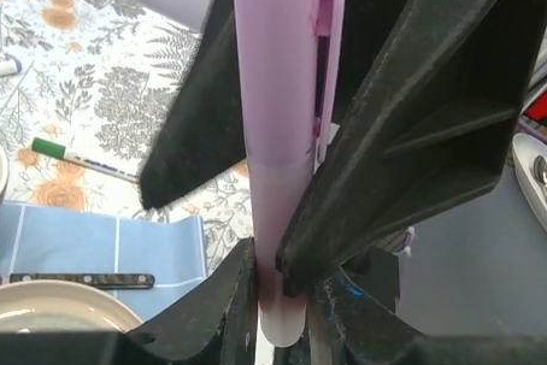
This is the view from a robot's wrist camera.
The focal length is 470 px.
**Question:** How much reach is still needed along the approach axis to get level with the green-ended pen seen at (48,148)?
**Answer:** About 24.3 centimetres

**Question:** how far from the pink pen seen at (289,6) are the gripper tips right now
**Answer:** About 9.0 centimetres

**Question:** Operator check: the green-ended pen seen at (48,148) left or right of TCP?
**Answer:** Left

